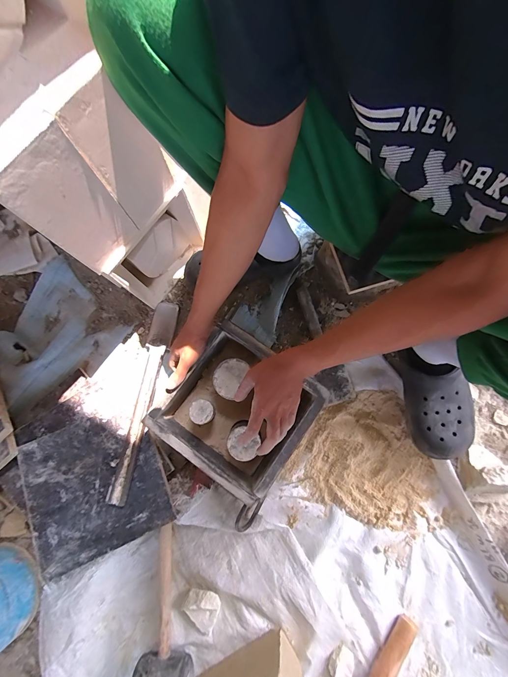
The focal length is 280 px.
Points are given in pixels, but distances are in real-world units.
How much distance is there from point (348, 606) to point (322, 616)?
0.055 m

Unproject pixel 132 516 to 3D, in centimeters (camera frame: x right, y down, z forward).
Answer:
(-22.6, 32.9, 52.5)

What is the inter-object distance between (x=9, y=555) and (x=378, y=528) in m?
0.713

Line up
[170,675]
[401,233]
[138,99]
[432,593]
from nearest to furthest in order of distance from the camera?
[138,99], [401,233], [170,675], [432,593]

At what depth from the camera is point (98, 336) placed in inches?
26.07

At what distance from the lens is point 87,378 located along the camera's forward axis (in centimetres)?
62.7

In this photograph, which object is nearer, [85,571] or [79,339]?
[85,571]

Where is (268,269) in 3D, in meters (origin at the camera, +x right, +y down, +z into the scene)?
(0.036, -0.164, 0.674)

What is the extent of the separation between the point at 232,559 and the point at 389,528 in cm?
31.1

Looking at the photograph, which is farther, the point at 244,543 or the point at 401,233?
the point at 244,543

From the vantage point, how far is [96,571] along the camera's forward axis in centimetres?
53.5

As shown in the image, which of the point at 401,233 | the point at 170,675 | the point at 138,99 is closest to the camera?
the point at 138,99

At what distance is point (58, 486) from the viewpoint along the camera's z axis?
1.753 ft

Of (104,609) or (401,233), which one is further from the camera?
(104,609)

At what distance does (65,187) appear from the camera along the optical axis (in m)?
0.337

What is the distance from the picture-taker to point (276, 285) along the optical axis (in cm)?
67.2

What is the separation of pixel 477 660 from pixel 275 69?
91.0 cm

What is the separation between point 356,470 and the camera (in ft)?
1.896

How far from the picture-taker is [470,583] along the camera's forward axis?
0.527 m

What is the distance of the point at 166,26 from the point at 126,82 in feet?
0.218

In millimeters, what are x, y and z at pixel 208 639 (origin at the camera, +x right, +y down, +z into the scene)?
(-85, 557, 524)

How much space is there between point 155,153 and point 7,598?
787 millimetres

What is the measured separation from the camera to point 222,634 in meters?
0.533
